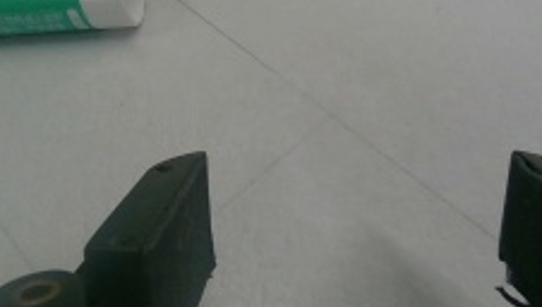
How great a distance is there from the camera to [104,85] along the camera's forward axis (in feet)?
0.58

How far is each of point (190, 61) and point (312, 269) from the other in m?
0.09

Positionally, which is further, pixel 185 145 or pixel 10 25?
pixel 10 25

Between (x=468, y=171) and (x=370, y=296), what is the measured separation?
0.05 metres

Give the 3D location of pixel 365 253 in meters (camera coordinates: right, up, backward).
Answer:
(0.025, -0.026, -0.136)

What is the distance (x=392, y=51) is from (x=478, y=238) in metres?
0.07

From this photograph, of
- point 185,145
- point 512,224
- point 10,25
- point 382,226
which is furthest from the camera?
point 10,25

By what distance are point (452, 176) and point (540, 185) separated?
0.06 metres

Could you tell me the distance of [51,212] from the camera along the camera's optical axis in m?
0.15

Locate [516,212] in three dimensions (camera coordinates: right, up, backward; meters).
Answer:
(0.045, -0.011, -0.091)

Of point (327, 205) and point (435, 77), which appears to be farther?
point (435, 77)

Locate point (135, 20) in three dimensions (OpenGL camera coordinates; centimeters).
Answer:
(-4.7, 4.6, -18.5)

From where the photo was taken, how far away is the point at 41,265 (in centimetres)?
14.4

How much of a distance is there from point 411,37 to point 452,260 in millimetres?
81

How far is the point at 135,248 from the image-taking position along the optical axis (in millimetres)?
70

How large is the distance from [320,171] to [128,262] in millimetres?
88

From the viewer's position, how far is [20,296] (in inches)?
2.66

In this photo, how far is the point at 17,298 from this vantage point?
67 millimetres

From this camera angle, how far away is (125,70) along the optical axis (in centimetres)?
18.0

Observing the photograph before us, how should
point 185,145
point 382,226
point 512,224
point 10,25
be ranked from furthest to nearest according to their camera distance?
point 10,25, point 185,145, point 382,226, point 512,224

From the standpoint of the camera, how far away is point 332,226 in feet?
0.46

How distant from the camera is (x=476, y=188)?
142 mm

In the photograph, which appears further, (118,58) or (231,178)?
(118,58)
